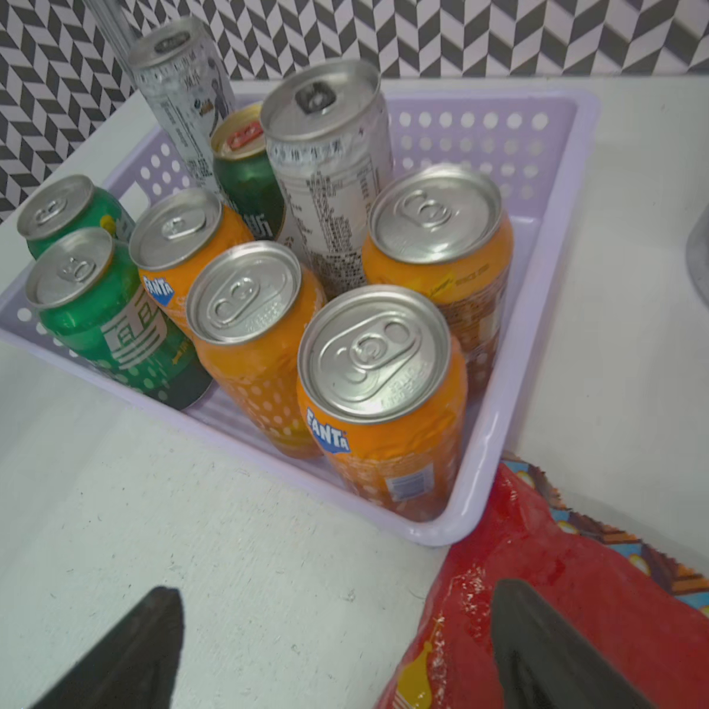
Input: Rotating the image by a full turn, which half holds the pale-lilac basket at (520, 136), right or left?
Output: right
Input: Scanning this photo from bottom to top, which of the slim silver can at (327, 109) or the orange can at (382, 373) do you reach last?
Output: the slim silver can
